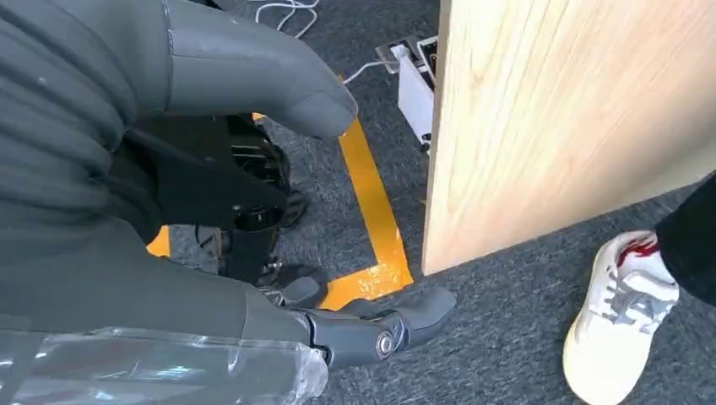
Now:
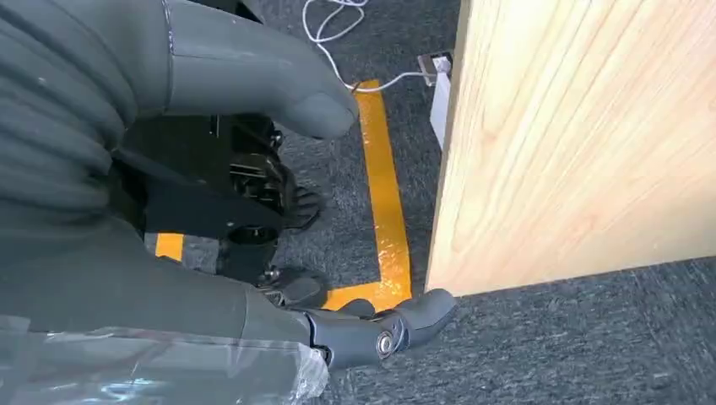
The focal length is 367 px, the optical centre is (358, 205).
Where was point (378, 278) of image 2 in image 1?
[375, 262]
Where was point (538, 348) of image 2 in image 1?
[537, 301]
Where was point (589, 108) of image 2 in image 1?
[562, 39]
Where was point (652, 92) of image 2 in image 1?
[613, 17]
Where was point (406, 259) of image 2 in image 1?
[398, 240]
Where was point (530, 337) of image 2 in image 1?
[528, 292]
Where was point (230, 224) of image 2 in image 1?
[236, 208]
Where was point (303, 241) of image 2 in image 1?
[294, 239]
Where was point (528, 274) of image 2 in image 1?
[516, 231]
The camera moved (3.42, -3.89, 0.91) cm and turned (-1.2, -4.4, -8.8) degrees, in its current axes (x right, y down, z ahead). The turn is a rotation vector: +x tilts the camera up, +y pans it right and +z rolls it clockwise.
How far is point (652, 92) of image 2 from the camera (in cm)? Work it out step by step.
Same point in image 1: (613, 17)
Lens distortion: small
Corrected for the turn = (613, 17) rotated by (1.2, 4.4, 8.8) degrees = (689, 42)
Disparity in y = 42 - 92 = -50 px
Pixels from centre = 42 - 205 = -163 px
Depth = (focal length * move down - pixels from centre * move ahead) / disparity = (367 * (-3.89) - (-163) * 0.91) / (-50) = (-1427.63 - (-148.33)) / (-50) = -1279.3 / (-50) = 25.6 cm
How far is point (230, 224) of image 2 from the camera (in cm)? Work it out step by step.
Same point in image 1: (236, 208)
Lens distortion: small
Corrected for the turn = (236, 208) rotated by (1.2, 4.4, 8.8) degrees = (268, 184)
Disparity in y = 184 - 224 = -40 px
Pixels from centre = 184 - 205 = -21 px
Depth = (focal length * move down - pixels from centre * move ahead) / disparity = (367 * (-3.89) - (-21) * 0.91) / (-40) = (-1427.63 - (-19.11)) / (-40) = -1408.52 / (-40) = 35.2 cm
